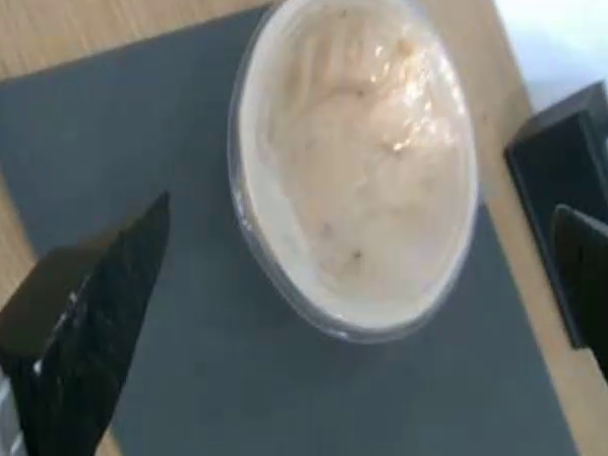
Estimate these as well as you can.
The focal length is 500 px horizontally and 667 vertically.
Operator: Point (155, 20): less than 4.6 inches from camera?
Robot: No
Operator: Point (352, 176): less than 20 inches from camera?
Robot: Yes
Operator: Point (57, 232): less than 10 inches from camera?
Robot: Yes
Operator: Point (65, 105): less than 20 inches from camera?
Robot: Yes
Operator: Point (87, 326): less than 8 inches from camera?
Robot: Yes
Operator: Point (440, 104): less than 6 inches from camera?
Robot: No
